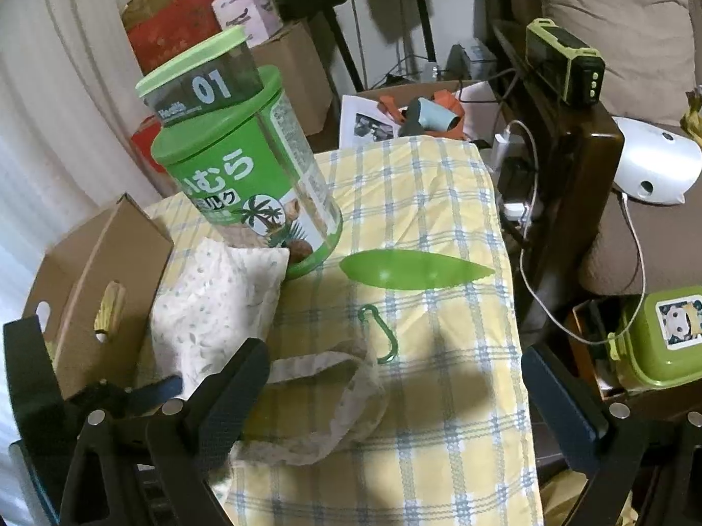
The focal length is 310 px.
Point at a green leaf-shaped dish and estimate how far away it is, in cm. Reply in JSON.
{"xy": [414, 271], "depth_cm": 22.8}
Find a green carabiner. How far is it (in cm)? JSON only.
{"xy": [379, 332], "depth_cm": 20.8}
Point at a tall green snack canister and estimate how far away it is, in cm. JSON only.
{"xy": [246, 164], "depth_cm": 16.2}
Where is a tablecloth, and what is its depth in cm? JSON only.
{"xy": [430, 424], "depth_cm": 16.5}
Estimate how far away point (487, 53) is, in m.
0.700
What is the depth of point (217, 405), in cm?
6.6
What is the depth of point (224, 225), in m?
0.192
